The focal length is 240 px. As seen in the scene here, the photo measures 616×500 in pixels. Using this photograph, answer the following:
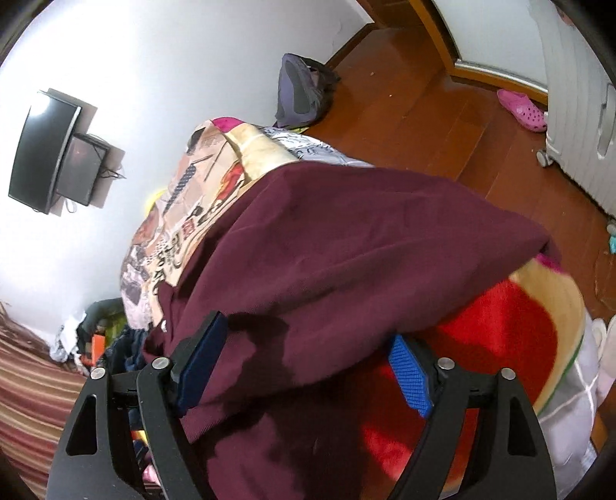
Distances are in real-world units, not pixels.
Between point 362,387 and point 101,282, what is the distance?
1.99m

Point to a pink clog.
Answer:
(524, 110)

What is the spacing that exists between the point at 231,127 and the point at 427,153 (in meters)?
0.67

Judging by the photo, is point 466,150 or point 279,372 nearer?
point 279,372

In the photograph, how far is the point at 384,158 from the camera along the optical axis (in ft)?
2.74

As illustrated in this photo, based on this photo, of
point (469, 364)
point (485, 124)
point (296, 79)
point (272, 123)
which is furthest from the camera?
point (272, 123)

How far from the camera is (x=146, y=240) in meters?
0.73

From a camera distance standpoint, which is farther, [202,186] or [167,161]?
[167,161]

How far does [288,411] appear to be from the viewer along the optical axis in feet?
0.33

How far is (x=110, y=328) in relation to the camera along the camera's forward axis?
4.253 feet

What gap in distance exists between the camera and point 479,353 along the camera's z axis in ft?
0.27

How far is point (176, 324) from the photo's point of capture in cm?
27.6

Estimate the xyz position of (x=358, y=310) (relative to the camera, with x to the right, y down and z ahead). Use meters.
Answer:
(0.026, 0.025, 0.104)

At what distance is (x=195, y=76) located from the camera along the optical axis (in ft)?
3.25

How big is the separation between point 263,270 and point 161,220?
0.74 metres

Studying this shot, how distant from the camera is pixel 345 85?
1.17 meters

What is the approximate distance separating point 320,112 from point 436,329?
1347 millimetres

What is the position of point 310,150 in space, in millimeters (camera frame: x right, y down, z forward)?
(22, -257, 548)
